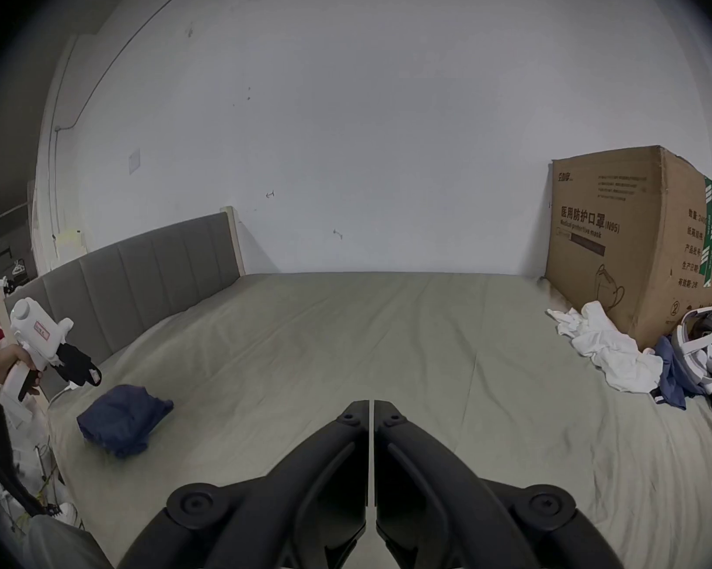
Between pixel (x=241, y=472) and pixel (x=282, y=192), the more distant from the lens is pixel (x=282, y=192).
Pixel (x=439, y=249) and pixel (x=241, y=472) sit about 39.0 inches from each other.
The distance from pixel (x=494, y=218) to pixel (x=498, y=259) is 6.8 inches.
